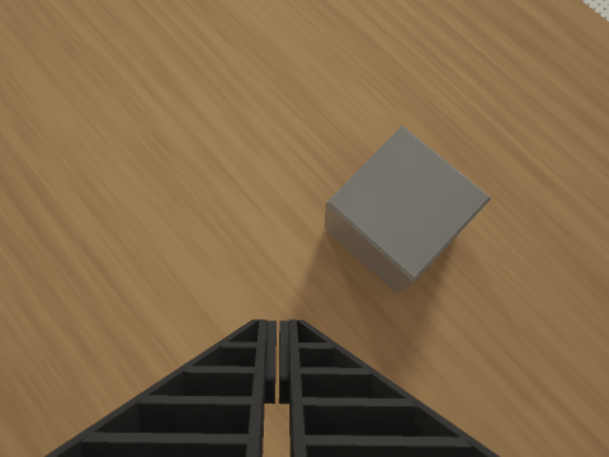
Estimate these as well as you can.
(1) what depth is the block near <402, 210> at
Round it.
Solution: About 8 inches
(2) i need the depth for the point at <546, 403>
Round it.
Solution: About 9 inches
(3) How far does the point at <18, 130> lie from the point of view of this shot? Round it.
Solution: About 10 inches
